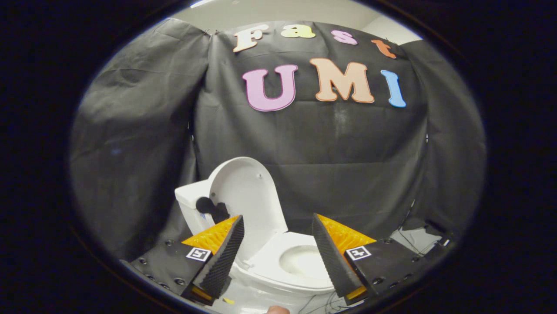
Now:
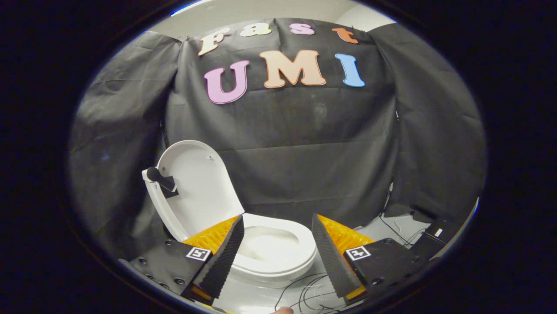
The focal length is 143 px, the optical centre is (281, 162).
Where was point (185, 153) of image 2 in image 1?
[236, 171]
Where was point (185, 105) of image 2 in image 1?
[218, 108]
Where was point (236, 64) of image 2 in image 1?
[282, 68]
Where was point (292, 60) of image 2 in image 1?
[343, 72]
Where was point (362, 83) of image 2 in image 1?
[404, 103]
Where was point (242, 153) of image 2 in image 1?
[285, 168]
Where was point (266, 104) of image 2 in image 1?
[314, 117]
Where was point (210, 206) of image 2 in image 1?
[256, 227]
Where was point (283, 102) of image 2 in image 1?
[332, 118]
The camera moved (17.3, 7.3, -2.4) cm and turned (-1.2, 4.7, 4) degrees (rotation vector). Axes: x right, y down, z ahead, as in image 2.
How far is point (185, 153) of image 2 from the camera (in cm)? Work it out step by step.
In image 1: (236, 171)
Lens distortion: too large to triangulate
Depth ≈ 42.2 cm
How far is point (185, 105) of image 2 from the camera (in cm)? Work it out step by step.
In image 1: (218, 108)
Lens distortion: too large to triangulate
Depth ≈ 67.9 cm
